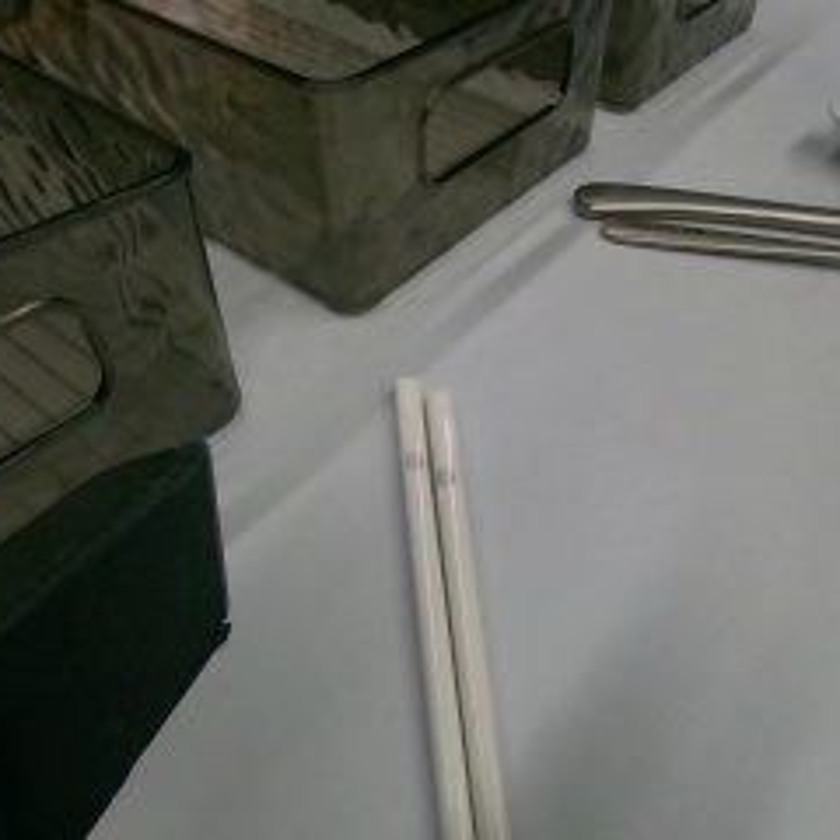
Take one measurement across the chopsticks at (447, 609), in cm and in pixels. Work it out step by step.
True span: about 1.4 cm
Edge pixels: (419, 612), (478, 606)
Apparent span = sqrt((478 - 419)^2 + (612 - 606)^2) = 59 px
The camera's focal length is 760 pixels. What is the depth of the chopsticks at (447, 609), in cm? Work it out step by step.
Depth = focal length * true span / apparent span = 760 * 1.4 / 59 = 18.0 cm
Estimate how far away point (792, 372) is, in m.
0.248
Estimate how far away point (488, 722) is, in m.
0.167
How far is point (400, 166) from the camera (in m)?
0.225
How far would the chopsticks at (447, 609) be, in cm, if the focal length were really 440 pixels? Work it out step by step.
Depth = focal length * true span / apparent span = 440 * 1.4 / 59 = 10.4 cm
